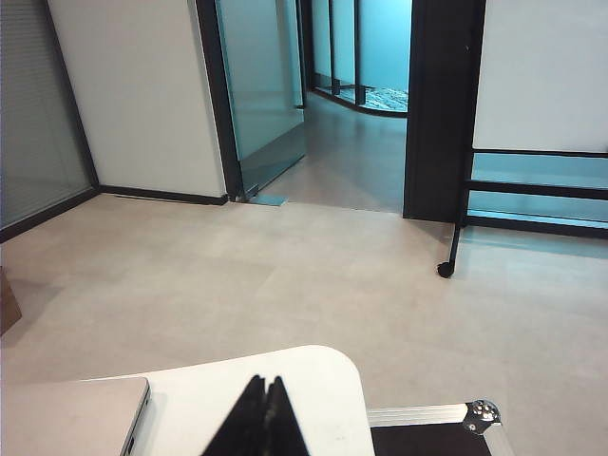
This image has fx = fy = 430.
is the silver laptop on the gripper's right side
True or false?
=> false
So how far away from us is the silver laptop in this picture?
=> It's roughly 36.8cm from the lens.
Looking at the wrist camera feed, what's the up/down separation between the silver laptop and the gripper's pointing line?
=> Move 25.0cm down.
